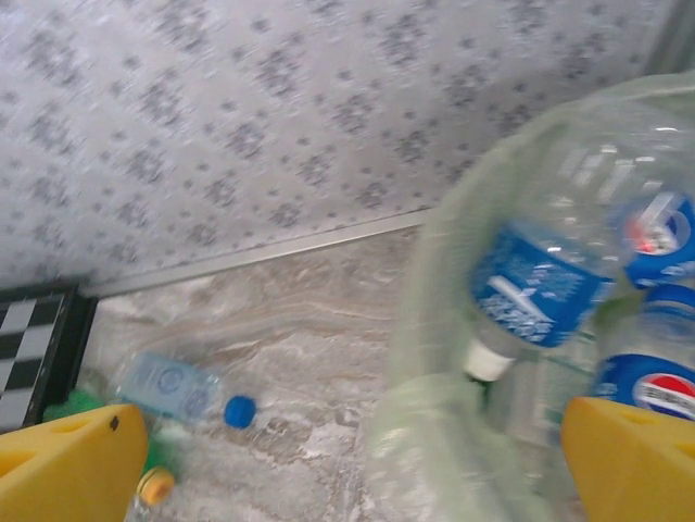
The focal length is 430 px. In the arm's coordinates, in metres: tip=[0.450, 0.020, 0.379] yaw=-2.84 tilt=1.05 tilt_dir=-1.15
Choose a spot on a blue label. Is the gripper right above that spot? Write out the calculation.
Blue label: pixel (539, 296)
Going straight down, the gripper lands at: (400, 475)
Error right in the picture ≈ 0.074 m
Error up in the picture ≈ 0.079 m
Picture right, in the arm's axes = (cos(yaw), sin(yaw)) = (cos(-2.84), sin(-2.84)) = (-0.955, -0.297)
Picture up, in the arm's axes = (-sin(yaw), cos(yaw)) = (0.297, -0.955)
Move = error right × picture right + error up × picture up = 0.074 × (-0.955, -0.297) + 0.079 × (0.297, -0.955) = (-0.047, -0.097) m
Target = tip + move = (0.450, 0.020) + (-0.047, -0.097) = (0.403, -0.077) m
Distance to move = √((-0.047)² + (-0.097)²) = 0.108 m
Lined up (within 0.02 m)? 0.108 ≥ 0.02, so no
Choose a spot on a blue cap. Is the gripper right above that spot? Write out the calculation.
Blue cap: pixel (240, 410)
Going straight down, the gripper lands at: (400, 475)
Error right in the picture ≈ -0.179 m
Error up in the picture ≈ 0.091 m
Picture right, in the arm's axes = (cos(yaw), sin(yaw)) = (cos(-2.84), sin(-2.84)) = (-0.955, -0.297)
Picture up, in the arm's axes = (-sin(yaw), cos(yaw)) = (0.297, -0.955)
Move = error right × picture right + error up × picture up = -0.179 × (-0.955, -0.297) + 0.091 × (0.297, -0.955) = (0.198, -0.034) m
Target = tip + move = (0.450, 0.020) + (0.198, -0.034) = (0.648, -0.014) m
Distance to move = √(0.198² + (-0.034)²) = 0.201 m
Lined up (within 0.02 m)? 0.201 ≥ 0.02, so no
